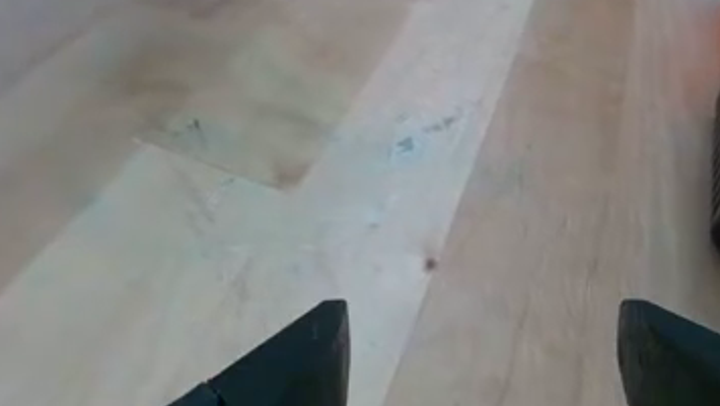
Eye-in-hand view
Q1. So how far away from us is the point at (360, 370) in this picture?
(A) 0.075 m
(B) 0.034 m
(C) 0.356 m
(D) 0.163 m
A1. (D)

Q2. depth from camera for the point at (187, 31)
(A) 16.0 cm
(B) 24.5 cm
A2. (B)

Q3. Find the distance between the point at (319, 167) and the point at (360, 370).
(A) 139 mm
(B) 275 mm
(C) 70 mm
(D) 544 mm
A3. (C)

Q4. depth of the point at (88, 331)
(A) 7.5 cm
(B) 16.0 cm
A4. (B)

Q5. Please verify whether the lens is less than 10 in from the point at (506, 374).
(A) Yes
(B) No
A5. (A)

